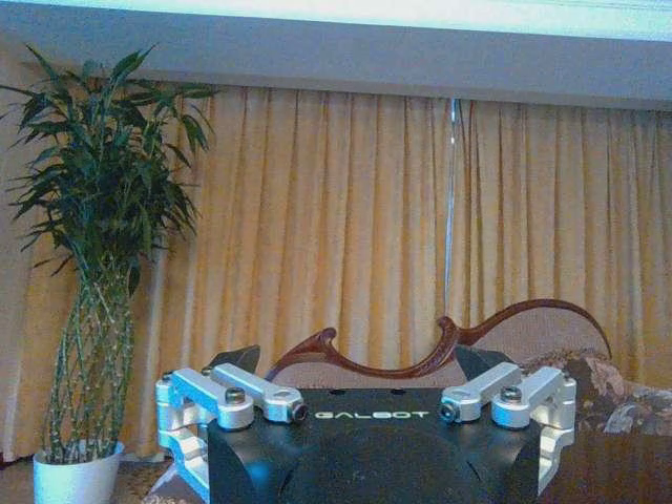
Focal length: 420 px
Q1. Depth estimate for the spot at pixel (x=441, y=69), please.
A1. 219 centimeters

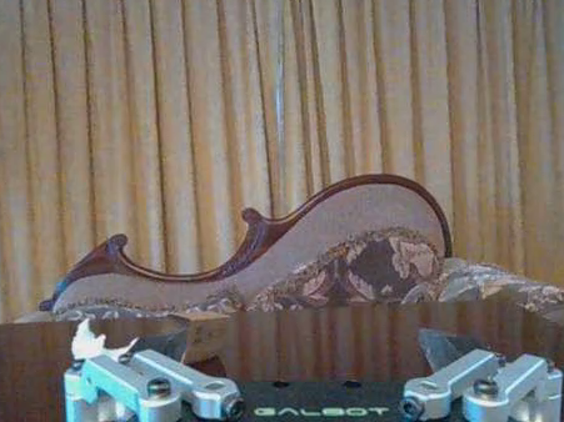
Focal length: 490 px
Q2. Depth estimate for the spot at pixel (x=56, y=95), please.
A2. 253 centimeters

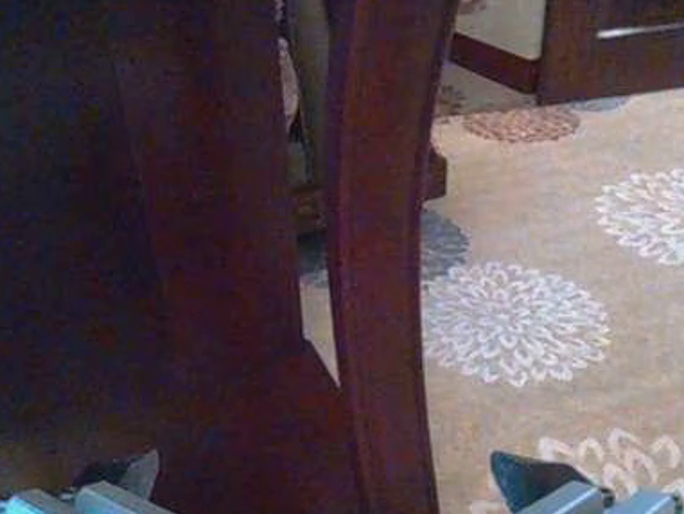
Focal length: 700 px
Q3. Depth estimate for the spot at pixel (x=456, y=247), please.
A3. 136 centimeters

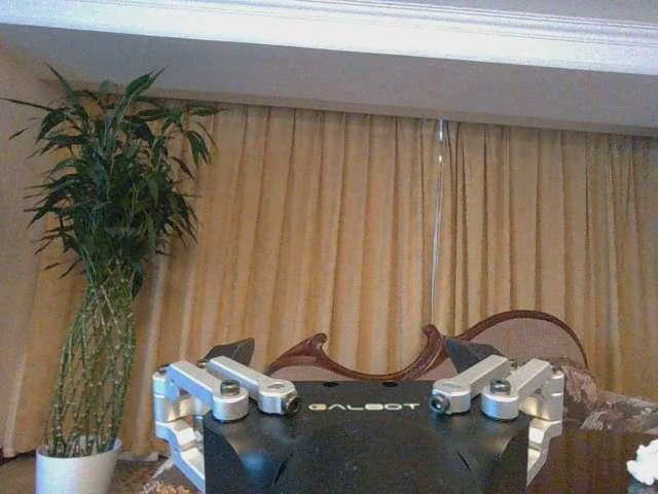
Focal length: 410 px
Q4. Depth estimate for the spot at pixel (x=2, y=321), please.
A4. 227 centimeters

